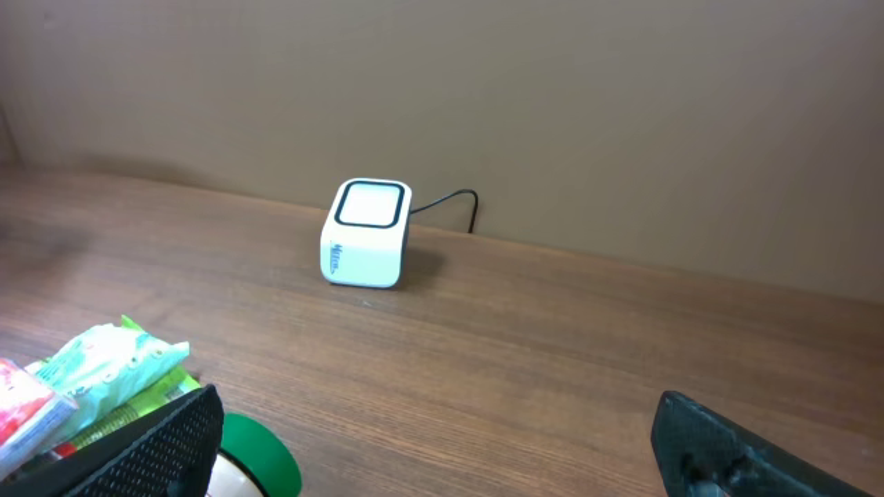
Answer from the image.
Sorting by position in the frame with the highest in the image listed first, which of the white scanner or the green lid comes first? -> The white scanner.
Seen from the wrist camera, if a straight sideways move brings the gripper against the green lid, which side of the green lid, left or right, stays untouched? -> Left.
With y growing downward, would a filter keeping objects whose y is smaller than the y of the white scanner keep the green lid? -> No.
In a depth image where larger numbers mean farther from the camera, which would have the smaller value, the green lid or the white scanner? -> The green lid.
